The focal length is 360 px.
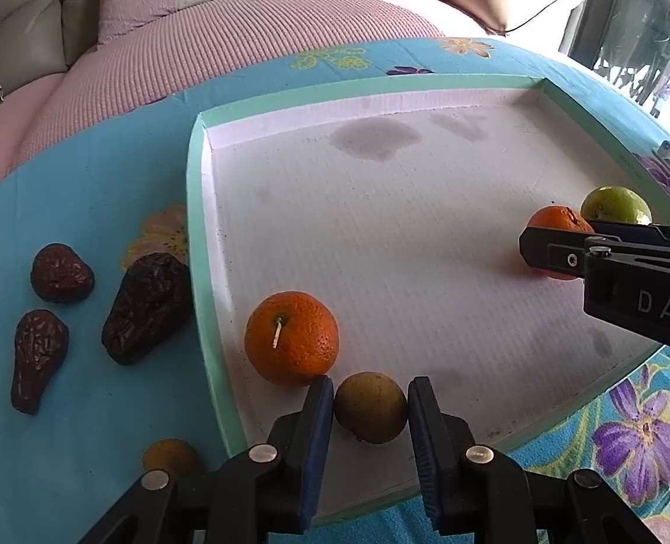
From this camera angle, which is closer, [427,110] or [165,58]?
[427,110]

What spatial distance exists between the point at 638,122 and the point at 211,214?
443 mm

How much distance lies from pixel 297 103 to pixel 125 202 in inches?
5.27

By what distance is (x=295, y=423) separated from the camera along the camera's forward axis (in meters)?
0.09

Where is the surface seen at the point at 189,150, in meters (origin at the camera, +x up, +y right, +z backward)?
(0.069, -0.082, -0.184)

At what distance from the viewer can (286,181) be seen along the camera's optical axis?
0.21m

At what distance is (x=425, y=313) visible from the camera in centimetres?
15.7

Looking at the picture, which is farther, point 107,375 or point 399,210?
point 399,210

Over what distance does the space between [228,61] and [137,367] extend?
0.35 meters

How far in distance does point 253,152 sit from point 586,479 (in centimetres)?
23.6

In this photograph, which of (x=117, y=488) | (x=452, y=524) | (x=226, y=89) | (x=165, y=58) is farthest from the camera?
(x=165, y=58)

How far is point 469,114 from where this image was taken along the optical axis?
9.95 inches

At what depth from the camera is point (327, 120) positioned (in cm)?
24.0

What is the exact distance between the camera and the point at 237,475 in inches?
2.71

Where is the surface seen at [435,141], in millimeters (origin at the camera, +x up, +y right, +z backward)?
(91, 67, -229)

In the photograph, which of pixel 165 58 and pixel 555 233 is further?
pixel 165 58

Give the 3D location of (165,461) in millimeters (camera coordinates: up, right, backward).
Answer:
(-68, -64, -109)

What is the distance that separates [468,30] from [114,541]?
25.07 inches

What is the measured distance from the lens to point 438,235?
182 millimetres

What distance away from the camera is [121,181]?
225 millimetres

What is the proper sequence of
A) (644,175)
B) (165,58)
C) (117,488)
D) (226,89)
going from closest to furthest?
(117,488) < (644,175) < (226,89) < (165,58)

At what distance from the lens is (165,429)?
131 millimetres

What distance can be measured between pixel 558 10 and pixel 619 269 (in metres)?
0.66
